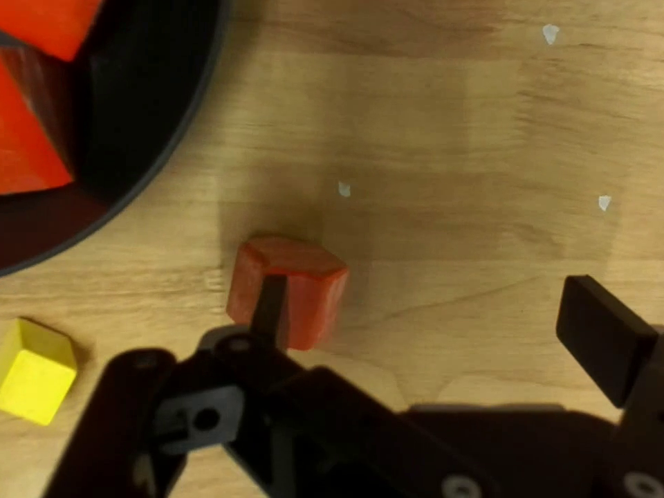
Find a red many-sided block and give the pixel. Answer: (315, 303)
I need to know which of the spot at (431, 251) and the spot at (19, 214) is farther from the camera. Answer: The spot at (431, 251) is farther.
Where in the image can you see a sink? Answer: This image doesn't seem to have a sink in it.
